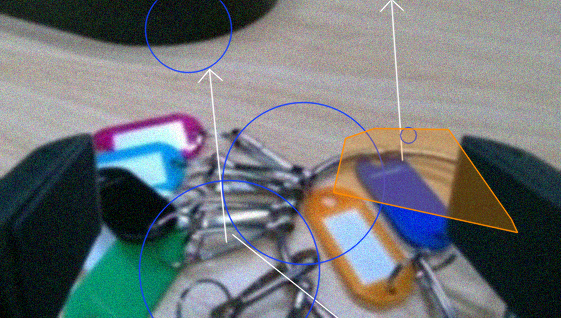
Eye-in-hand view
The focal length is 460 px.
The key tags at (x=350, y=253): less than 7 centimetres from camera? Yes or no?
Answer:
no
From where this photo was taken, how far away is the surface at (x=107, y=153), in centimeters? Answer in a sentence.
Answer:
The z-distance from the camera to the surface at (x=107, y=153) is 17.0 centimetres.
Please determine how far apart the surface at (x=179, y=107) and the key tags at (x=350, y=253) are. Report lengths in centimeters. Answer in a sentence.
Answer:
The vector from the surface at (x=179, y=107) to the key tags at (x=350, y=253) has a length of 9.9 centimetres.
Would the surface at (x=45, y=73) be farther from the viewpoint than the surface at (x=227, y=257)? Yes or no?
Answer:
yes
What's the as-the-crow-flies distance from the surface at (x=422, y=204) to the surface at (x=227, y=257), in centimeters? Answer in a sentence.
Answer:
Taking depth into account, the surface at (x=422, y=204) and the surface at (x=227, y=257) are 7.1 centimetres apart.
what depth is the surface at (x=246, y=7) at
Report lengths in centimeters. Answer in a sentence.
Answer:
Seen from the camera, the surface at (x=246, y=7) lies at a depth of 24.4 centimetres.
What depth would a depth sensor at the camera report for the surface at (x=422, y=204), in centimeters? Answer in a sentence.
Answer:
The distance from the camera to the surface at (x=422, y=204) is 16.9 centimetres.
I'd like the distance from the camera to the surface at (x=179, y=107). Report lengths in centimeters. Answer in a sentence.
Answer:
The surface at (x=179, y=107) has a depth from the camera of 20.2 centimetres.
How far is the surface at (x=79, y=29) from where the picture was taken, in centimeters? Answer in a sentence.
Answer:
Looking through the camera, the surface at (x=79, y=29) is about 23.2 centimetres away.
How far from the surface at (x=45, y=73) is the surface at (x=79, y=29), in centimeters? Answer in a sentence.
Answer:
The segment joining the surface at (x=79, y=29) and the surface at (x=45, y=73) has a length of 3.5 centimetres.
